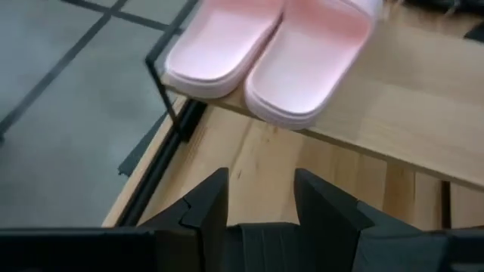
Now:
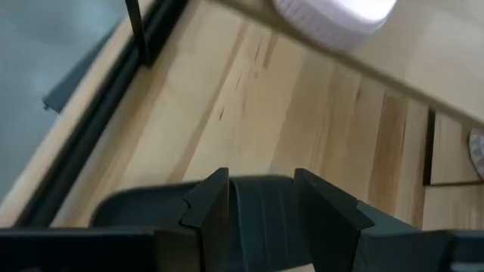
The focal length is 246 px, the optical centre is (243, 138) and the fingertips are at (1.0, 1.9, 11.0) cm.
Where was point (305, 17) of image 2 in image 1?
[263, 113]
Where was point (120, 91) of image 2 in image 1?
[168, 158]
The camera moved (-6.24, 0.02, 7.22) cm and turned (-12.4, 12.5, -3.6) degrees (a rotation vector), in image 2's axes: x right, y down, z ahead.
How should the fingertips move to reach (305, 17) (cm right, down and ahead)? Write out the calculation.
In image 1: (263, 113)
Lens distortion: small
Without the rotation = (263, 113) rotated by (12.4, -12.5, 3.6) degrees = (212, 56)
Parallax in x = 212 - 305 = -93 px
Pixels from centre = 212 - 243 = -31 px
Depth = (focal length * move right - pixels from centre * move ahead) / parallax = (246 * (-6.24) - (-31) * 7.22) / (-93) = (-1535.04 - (-223.82)) / (-93) = -1311.22 / (-93) = 14.1 cm
Right of the camera = (x - centre x) * depth / focal length = (305 - 243) * 14.1 / 246 = 3.6 cm
Down from the camera = (y - centre y) * depth / focal length = (17 - 138) * 14.1 / 246 = -6.9 cm
From the fingertips = (right, down, depth) - fingertips = (3.6, -6.9, 14.1) - (1.0, 1.9, 11.0) = (2.6, -8.8, 3.1) cm
Between the fingers? no
